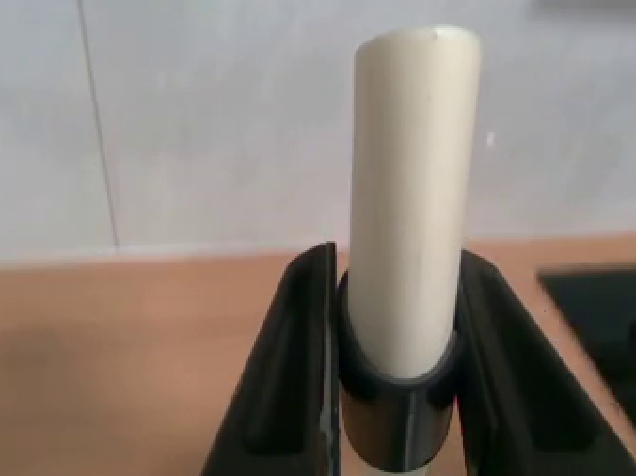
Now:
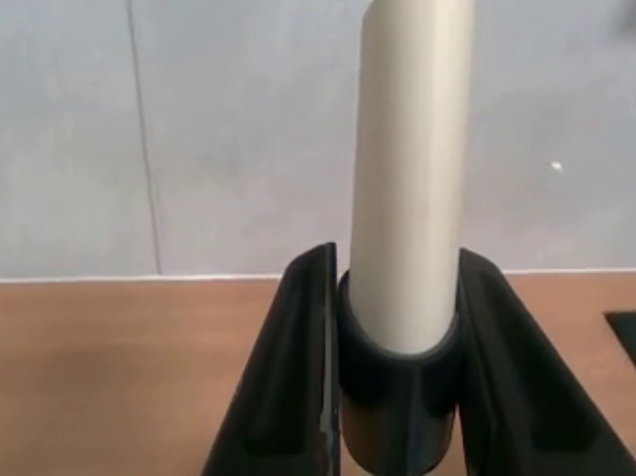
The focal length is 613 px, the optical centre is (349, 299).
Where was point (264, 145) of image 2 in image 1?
[212, 126]
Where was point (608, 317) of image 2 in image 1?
[539, 275]
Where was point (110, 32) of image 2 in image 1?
[60, 22]
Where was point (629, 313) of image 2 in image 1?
[557, 271]
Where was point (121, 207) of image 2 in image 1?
[76, 190]
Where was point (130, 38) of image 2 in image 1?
[80, 27]
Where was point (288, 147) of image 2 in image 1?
[235, 128]
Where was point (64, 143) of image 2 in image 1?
[19, 130]
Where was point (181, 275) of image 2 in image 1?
[138, 254]
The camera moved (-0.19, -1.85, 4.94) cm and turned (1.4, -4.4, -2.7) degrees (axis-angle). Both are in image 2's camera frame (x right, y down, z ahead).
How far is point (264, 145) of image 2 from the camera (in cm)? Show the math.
Same point in image 1: (212, 126)
Lens distortion: small
With the camera's turn undone = (212, 126) rotated by (-1.4, 4.4, 2.7) degrees = (269, 139)
Disparity in y = 139 - 145 = -6 px, too small to triangulate
Depth ≈ 58.6 cm
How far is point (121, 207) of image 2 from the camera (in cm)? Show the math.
Same point in image 1: (76, 190)
Lens distortion: small
With the camera's turn undone = (76, 190) rotated by (-1.4, 4.4, 2.7) degrees = (136, 197)
Disparity in x = 136 - 121 = 15 px
Pixels from centre = 136 - 349 = -213 px
Depth = (focal length · move right - pixels from centre · move ahead) / disparity = (613 · (-0.19) - (-213) · 4.94) / 15 = (-116.47 - (-1052.22)) / 15 = 935.75 / 15 = 62.4 cm
